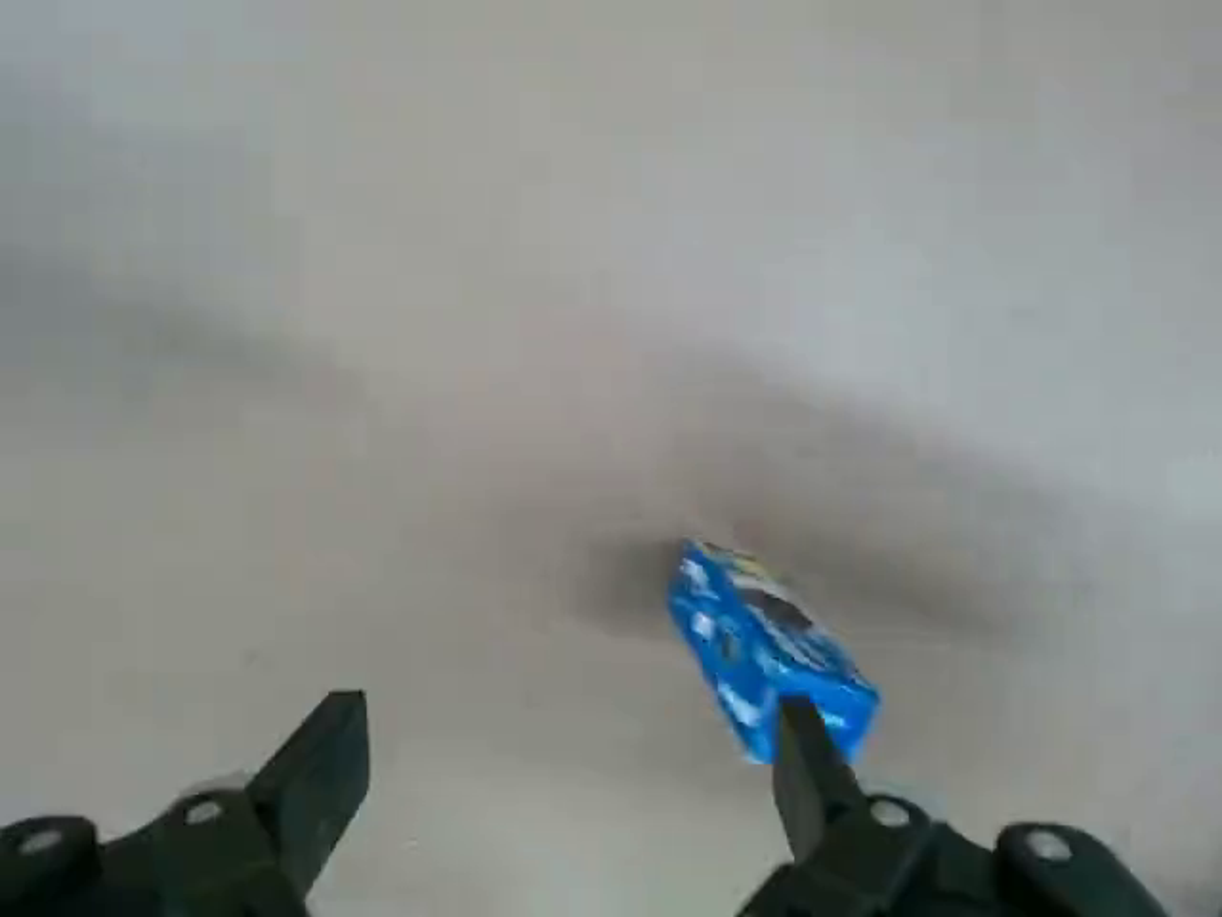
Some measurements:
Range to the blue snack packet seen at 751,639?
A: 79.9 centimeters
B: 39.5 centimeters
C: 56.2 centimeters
B
